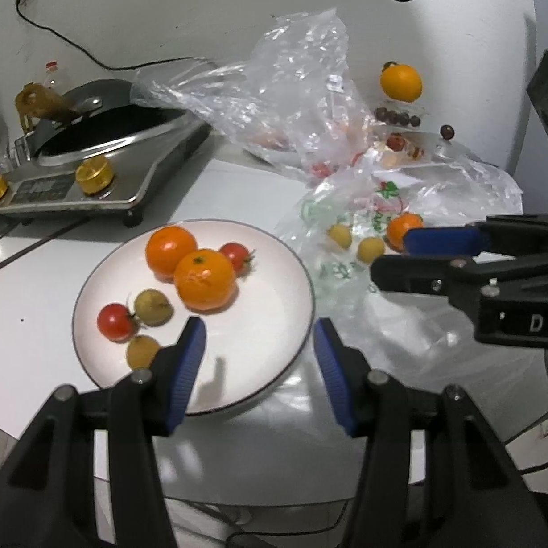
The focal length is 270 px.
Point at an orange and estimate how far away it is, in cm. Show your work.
Location: (205, 277)
Edge pixels: (195, 251), (215, 309)
Span in the image = √((215 − 195)² + (309 − 251)²) = 61 px
True span ≈ 4.3 cm
Depth = focal length × true span / span in the image = 270 × 4.3 / 61 = 19.0 cm
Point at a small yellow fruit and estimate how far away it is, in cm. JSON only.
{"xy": [339, 232], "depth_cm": 25.4}
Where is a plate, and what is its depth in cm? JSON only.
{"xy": [257, 337], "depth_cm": 18.5}
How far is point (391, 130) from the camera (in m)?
0.479
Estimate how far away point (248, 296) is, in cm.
21.5
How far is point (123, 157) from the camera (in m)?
0.276
